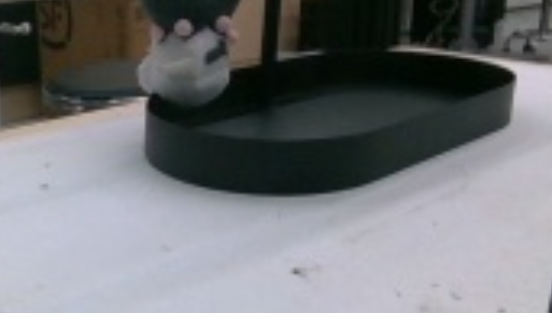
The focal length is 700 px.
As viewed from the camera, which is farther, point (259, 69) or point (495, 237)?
point (259, 69)

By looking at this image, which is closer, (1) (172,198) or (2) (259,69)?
(1) (172,198)

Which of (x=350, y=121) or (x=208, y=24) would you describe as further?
(x=350, y=121)

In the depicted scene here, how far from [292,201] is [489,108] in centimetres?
17.7

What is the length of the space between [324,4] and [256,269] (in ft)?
10.162

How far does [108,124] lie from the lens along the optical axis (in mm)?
486

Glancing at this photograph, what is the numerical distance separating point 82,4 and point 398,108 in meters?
1.971

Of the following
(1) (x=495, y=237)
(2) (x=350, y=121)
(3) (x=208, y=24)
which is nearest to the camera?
(1) (x=495, y=237)

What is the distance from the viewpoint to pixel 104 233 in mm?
315

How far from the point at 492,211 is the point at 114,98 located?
1.057 m

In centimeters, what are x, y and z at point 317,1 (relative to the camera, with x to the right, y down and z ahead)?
(17.8, -71.9, 331.6)

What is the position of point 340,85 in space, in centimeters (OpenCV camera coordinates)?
(5.0, -5.9, 59.3)

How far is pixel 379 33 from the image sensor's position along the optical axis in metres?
1.805

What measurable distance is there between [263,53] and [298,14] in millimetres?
2921

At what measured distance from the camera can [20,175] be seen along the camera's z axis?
14.98 inches

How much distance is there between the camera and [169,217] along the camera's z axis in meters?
0.337

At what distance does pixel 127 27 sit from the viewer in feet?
7.312

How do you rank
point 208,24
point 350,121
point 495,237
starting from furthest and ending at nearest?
point 350,121 → point 208,24 → point 495,237

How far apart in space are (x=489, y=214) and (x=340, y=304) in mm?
125

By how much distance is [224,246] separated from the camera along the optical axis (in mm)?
311

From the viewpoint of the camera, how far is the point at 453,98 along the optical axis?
576mm

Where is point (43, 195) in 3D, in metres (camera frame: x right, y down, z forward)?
(-0.122, 0.020, 0.355)

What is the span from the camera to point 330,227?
0.338m
